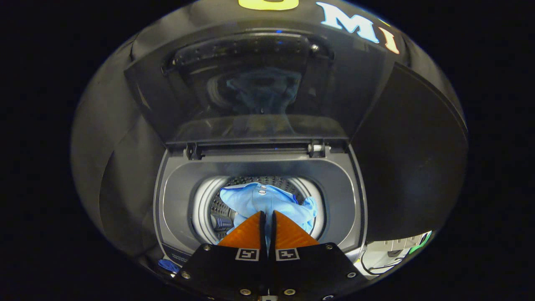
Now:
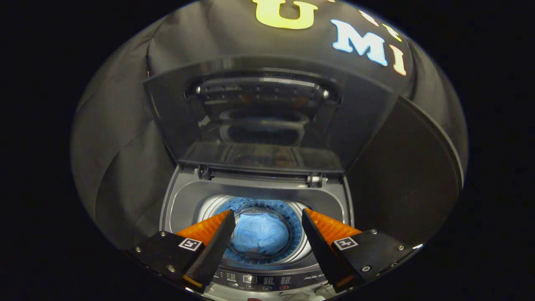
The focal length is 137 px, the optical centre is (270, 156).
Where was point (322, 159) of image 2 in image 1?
[322, 126]
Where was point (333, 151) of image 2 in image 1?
[334, 116]
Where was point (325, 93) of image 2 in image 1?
[314, 46]
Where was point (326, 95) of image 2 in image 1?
[315, 48]
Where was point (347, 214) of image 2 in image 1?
[358, 187]
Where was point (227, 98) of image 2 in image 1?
[206, 66]
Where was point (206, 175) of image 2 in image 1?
[195, 155]
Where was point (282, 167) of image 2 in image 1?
[278, 138]
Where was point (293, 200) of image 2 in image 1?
[295, 174]
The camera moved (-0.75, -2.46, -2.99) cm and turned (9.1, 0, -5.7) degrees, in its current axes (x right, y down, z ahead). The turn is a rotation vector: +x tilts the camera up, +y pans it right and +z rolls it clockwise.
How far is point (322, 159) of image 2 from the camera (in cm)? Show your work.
In image 1: (322, 126)
Lens distortion: too large to triangulate
Depth by eye ≈ 26.3 cm
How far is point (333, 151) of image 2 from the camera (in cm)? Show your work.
In image 1: (334, 116)
Lens distortion: too large to triangulate
Depth by eye ≈ 24.6 cm
